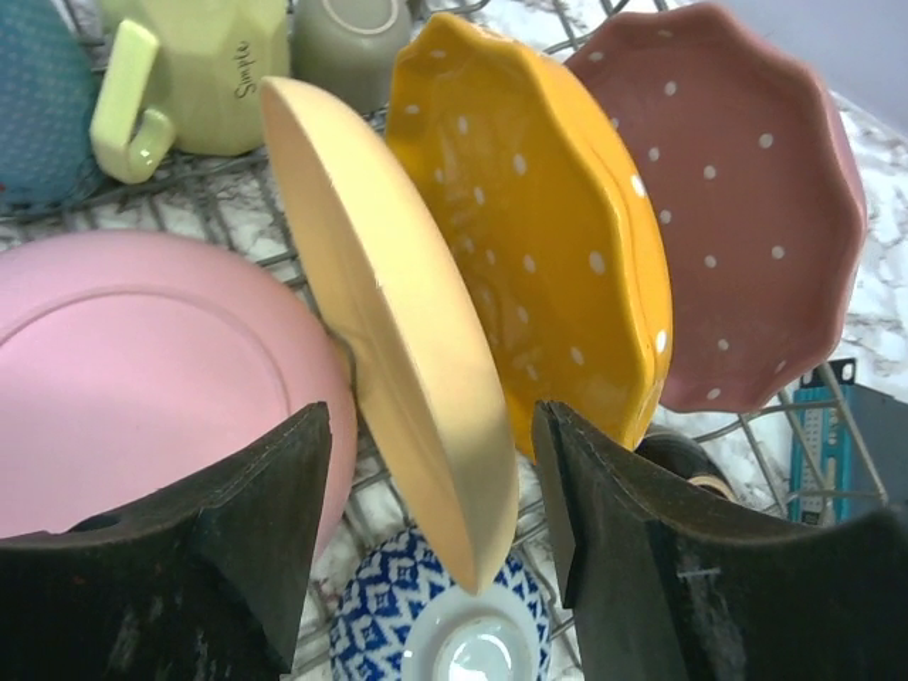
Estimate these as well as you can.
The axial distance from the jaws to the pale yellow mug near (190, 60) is 6.2 in.
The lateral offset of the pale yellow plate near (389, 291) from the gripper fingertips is 0.4 in to the left.
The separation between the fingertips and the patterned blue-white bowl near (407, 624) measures 5.8 in.
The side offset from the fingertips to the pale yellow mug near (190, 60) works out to 4.1 in to the left.
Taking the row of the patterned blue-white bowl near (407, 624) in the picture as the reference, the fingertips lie above it.
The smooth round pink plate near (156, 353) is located 5.9 in from the end effector's fingertips.
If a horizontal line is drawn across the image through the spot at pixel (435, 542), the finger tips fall above it.
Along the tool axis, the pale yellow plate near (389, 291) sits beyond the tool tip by 0.3 in.
